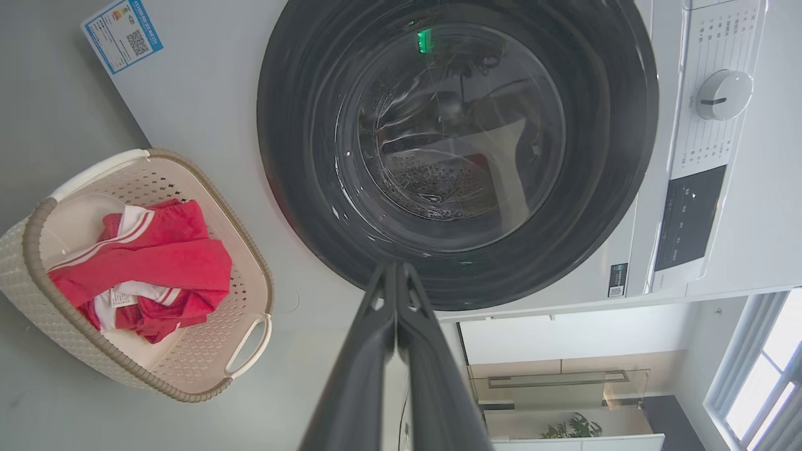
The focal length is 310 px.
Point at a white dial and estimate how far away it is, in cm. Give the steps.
Location: (723, 94)
Edge pixels: (722, 120), (726, 69)
Apparent span = sqrt((726 - 722)^2 + (120 - 69)^2) = 51 px
True span: about 4.6 cm
Depth = focal length * true span / apparent span = 310 * 4.6 / 51 = 28.0 cm
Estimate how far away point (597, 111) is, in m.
0.314
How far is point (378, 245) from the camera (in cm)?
44.0
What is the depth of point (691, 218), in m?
0.339
